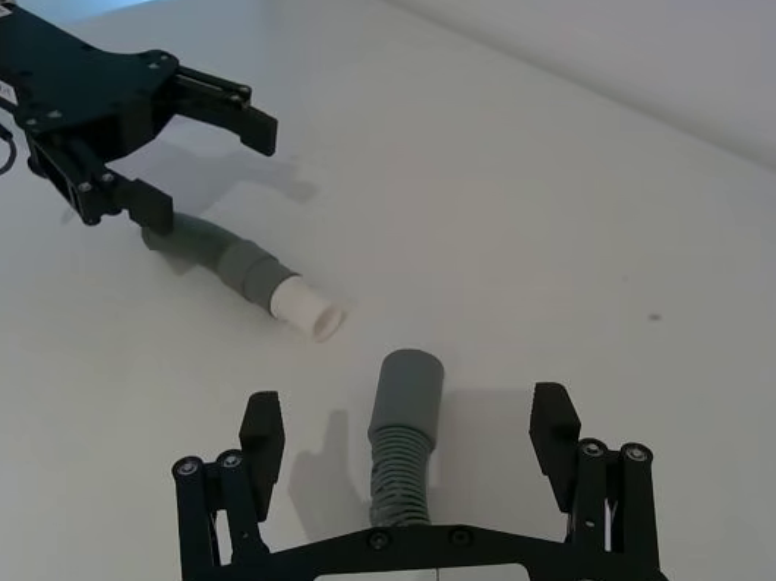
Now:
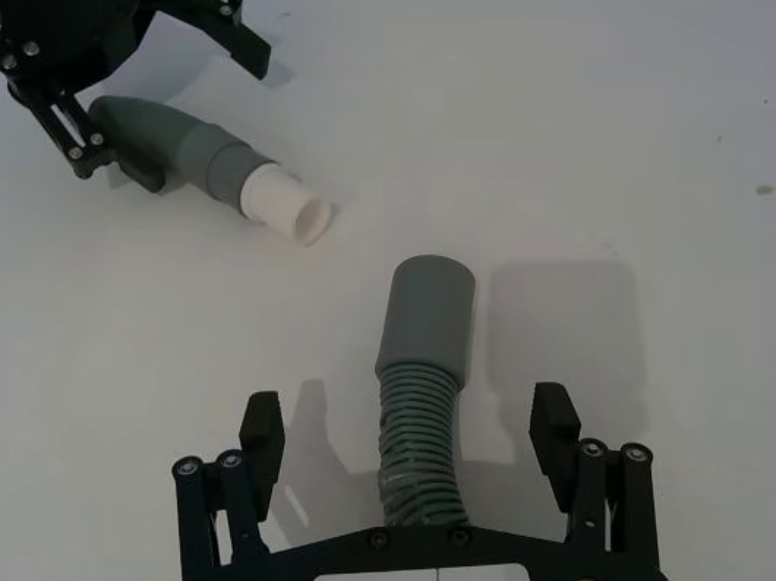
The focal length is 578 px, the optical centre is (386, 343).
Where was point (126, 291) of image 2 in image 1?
[166, 370]
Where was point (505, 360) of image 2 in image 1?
[476, 435]
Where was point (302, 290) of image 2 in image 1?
[316, 376]
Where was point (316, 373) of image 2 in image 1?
[328, 441]
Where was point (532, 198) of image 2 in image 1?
[495, 315]
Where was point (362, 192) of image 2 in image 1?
[364, 303]
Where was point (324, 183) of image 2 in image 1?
[334, 294]
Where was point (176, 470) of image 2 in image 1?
on the gripper
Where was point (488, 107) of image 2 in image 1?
[462, 246]
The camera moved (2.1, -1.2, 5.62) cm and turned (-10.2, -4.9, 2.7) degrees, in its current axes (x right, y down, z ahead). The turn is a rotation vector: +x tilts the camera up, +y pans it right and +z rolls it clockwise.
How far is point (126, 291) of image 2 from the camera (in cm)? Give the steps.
In image 1: (166, 370)
Lens distortion: small
Without the rotation = (166, 370) rotated by (10.2, 4.9, -2.7) degrees = (219, 276)
Parallax in x = 219 - 126 = 93 px
Pixels from centre = 219 - 386 = -167 px
Depth = (focal length · move right - pixels from centre · move ahead) / parallax = (578 · 2.1 - (-167) · 5.62) / 93 = (1213.8 - (-938.54)) / 93 = 2152.34 / 93 = 23.1 cm
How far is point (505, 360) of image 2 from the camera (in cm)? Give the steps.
In image 1: (476, 435)
Lens distortion: small
Without the rotation = (476, 435) rotated by (10.2, 4.9, -2.7) degrees = (528, 326)
Parallax in y = 326 - 360 = -34 px
Pixels from centre = 326 - 343 = -17 px
Depth = (focal length · move down - pixels from centre · move ahead) / parallax = (578 · (-1.2) - (-17) · 5.62) / (-34) = (-693.6 - (-95.54)) / (-34) = -598.06 / (-34) = 17.6 cm
